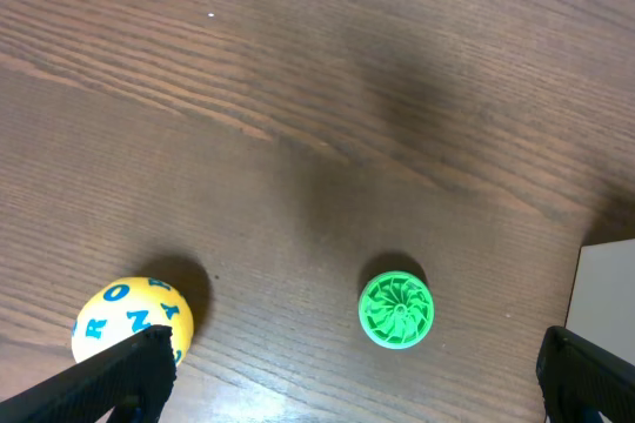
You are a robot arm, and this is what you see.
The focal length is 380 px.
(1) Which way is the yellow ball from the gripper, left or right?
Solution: left
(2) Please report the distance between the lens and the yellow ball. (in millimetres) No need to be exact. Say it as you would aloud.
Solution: two hundred nineteen millimetres
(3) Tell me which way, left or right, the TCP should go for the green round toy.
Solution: right
